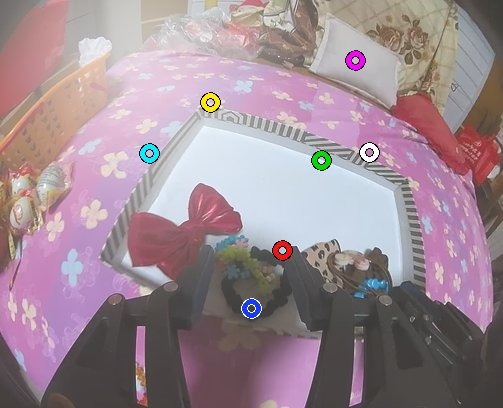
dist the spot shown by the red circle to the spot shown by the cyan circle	0.200 meters
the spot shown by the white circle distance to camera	0.301 meters
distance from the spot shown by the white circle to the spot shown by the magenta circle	0.568 meters
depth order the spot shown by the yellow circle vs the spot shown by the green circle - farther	the spot shown by the yellow circle
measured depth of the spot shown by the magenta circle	0.521 meters
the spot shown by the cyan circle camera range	0.223 meters
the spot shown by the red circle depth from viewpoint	0.184 meters
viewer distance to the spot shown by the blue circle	0.143 meters
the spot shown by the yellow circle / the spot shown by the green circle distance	0.215 meters
